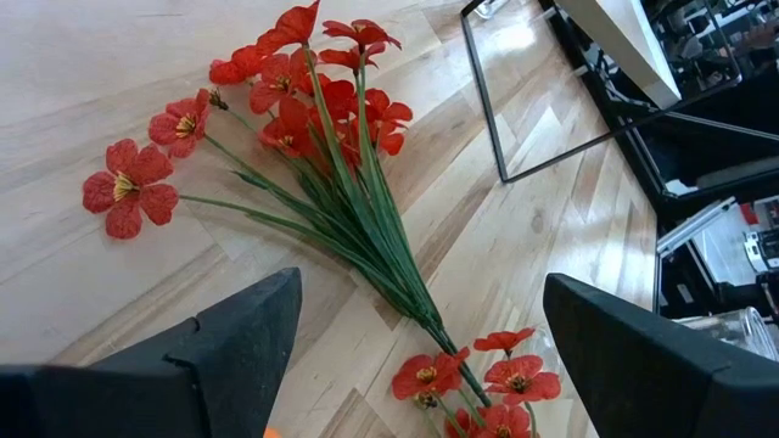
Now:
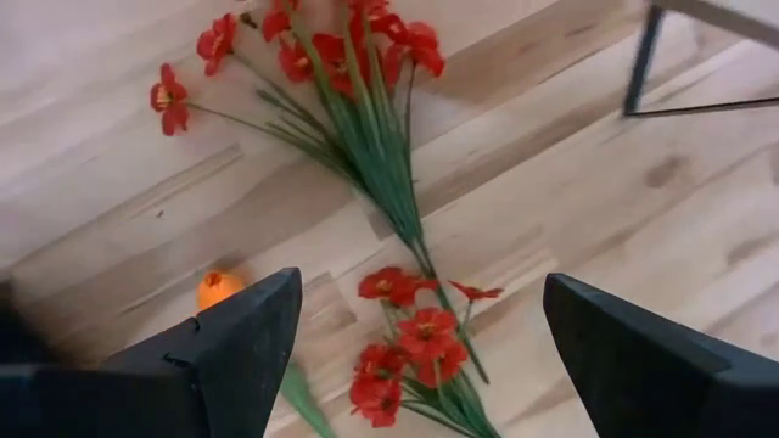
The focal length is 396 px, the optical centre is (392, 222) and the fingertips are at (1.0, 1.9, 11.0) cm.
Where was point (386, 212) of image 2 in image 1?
[393, 288]
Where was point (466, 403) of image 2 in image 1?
out of view
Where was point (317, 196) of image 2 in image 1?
[319, 294]
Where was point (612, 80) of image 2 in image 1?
[488, 158]
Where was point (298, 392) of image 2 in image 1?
out of view
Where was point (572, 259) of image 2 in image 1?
[525, 304]
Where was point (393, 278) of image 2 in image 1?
[426, 363]
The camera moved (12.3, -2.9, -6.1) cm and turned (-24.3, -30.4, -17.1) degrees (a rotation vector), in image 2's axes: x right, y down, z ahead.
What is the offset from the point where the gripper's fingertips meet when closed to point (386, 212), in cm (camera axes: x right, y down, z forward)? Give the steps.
In image 1: (393, 288)
Lens distortion: small
Corrected for the turn = (393, 288) rotated by (24.3, 30.4, 17.1) degrees = (632, 146)
Disparity in x = 632 - 386 = 246 px
Pixels from centre = 632 - 392 = 240 px
Depth = (focal length * move right - pixels from centre * move ahead) / disparity = (396 * 12.3 - 240 * (-6.1)) / 246 = (4870.8 - (-1464)) / 246 = 6334.8 / 246 = 25.8 cm
Right of the camera = (x - centre x) * depth / focal length = (386 - 392) * 25.8 / 396 = -0.4 cm
Down from the camera = (y - centre y) * depth / focal length = (212 - 222) * 25.8 / 396 = -0.7 cm
Offset = (right, down, depth) - fingertips = (-0.4, -0.7, 25.8) - (1.0, 1.9, 11.0) = (-1.4, -2.6, 14.8) cm
Between the fingers? no
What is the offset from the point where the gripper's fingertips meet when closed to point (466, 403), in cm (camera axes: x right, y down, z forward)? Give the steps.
In image 1: out of view, so can't triangulate
Estimated depth ≈ 30.2 cm
Right of the camera = (x - centre x) * depth / focal length = (466 - 392) * 30.2 / 396 = 5.6 cm
Down from the camera = (y - centre y) * depth / focal length = (403 - 222) * 30.2 / 396 = 13.8 cm
Offset = (right, down, depth) - fingertips = (5.6, 13.8, 30.2) - (1.0, 1.9, 11.0) = (4.6, 11.9, 19.2) cm
Between the fingers? no
